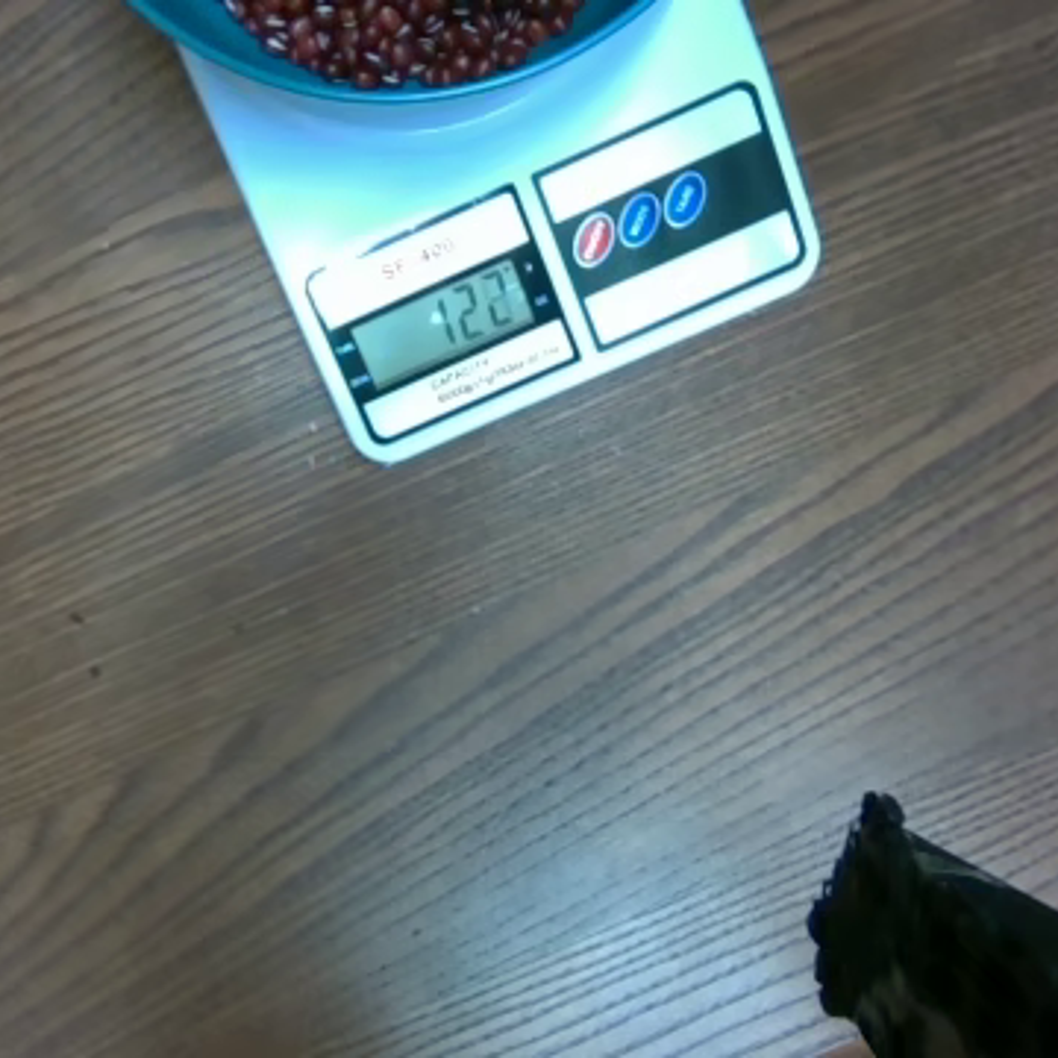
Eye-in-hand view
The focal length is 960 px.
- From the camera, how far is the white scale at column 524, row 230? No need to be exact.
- Approximately 28 cm.
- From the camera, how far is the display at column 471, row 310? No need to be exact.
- Approximately 29 cm.
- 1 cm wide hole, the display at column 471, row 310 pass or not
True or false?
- false
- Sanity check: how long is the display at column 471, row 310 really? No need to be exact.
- I'd guess 5 cm.
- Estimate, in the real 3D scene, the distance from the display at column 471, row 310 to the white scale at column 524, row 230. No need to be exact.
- The distance is about 3 cm.
